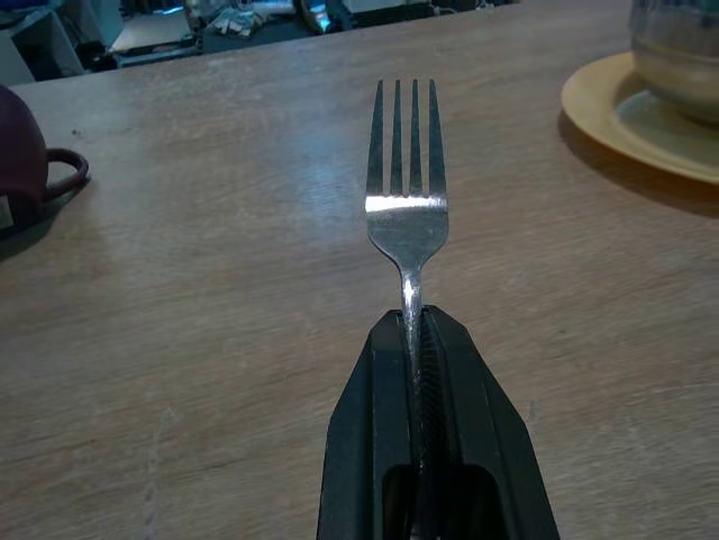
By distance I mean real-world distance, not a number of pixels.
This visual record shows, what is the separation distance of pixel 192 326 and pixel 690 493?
0.597 feet

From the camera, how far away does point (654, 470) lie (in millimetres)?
138

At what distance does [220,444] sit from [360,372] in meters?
0.096

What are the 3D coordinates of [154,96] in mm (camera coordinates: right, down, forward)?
(-182, -148, 405)

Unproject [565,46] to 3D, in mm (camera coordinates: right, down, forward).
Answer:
(181, -191, 404)

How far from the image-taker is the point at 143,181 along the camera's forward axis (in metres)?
0.290

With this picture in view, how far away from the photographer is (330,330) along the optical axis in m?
0.187

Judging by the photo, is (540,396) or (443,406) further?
(540,396)

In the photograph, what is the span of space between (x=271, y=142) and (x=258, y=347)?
178 millimetres

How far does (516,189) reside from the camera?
0.250 m

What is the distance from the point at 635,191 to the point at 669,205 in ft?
0.055

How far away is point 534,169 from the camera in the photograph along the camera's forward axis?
26.2cm

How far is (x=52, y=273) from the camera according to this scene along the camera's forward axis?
230 mm

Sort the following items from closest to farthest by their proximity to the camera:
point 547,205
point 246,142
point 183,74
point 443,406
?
point 443,406
point 547,205
point 246,142
point 183,74

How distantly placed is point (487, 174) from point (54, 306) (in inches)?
9.11

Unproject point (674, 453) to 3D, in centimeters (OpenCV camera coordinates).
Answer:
(9.7, 5.9, 14.2)

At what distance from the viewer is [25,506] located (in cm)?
14.7

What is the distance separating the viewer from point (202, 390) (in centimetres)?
17.2

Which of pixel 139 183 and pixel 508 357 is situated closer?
pixel 508 357

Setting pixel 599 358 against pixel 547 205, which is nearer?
pixel 599 358

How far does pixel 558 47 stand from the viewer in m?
0.403

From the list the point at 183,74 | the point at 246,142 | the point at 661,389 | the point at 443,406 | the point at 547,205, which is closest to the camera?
the point at 443,406

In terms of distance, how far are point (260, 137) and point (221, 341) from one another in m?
0.183
